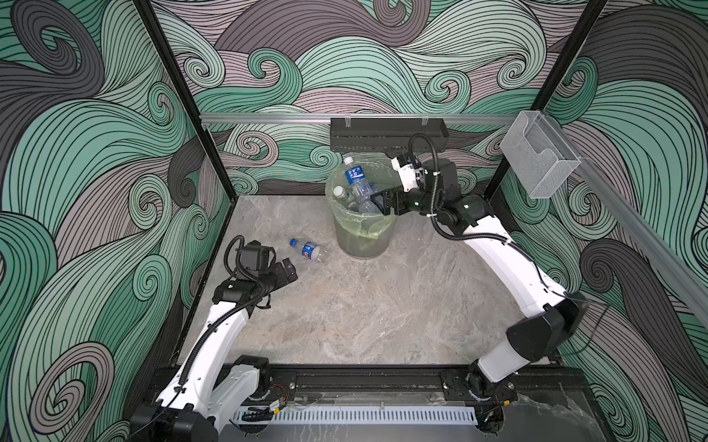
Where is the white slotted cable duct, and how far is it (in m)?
(315, 414), 0.711 m
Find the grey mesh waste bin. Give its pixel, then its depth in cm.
(354, 244), 96.5 cm
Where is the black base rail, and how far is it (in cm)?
(339, 385), 76.5 cm
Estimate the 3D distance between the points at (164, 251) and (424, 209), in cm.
78.2
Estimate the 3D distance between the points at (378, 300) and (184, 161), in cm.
81.9
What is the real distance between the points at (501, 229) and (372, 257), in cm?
57.2
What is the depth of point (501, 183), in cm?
117.1
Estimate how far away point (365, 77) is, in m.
0.873
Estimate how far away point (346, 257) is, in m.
1.025
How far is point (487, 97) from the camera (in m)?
0.923
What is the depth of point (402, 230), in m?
1.119
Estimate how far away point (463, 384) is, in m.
0.747
